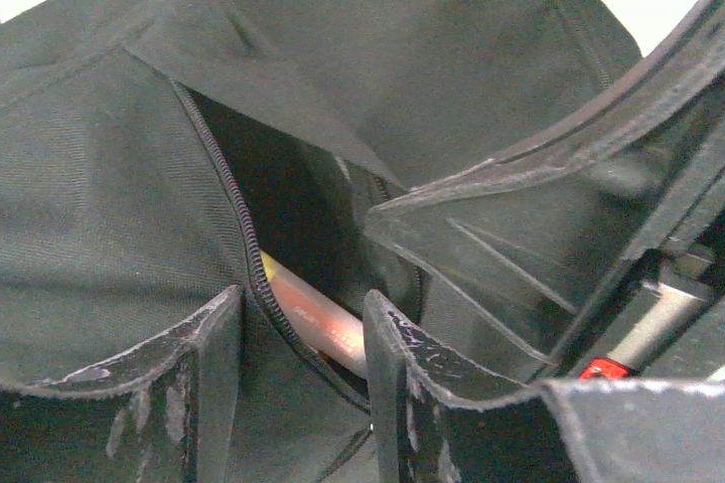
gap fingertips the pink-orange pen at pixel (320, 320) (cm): 5.5
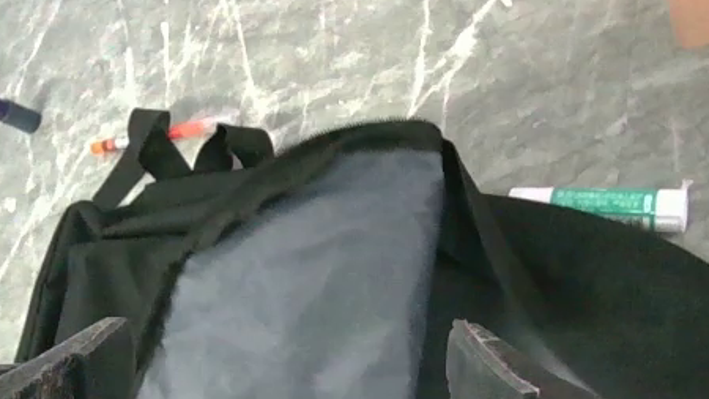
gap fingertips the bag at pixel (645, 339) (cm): 17.6
